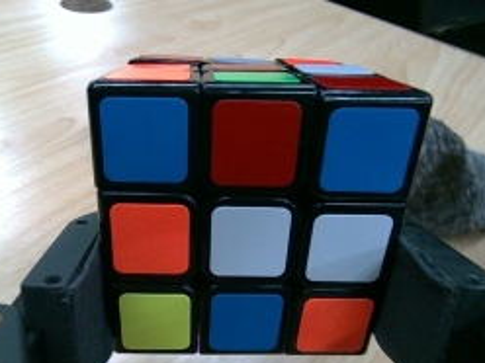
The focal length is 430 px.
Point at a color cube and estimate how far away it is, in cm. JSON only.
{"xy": [255, 151], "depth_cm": 7.5}
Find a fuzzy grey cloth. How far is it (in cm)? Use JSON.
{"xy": [474, 194], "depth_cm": 22.8}
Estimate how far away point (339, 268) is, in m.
0.09
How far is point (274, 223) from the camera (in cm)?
8.1
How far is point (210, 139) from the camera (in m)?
0.07
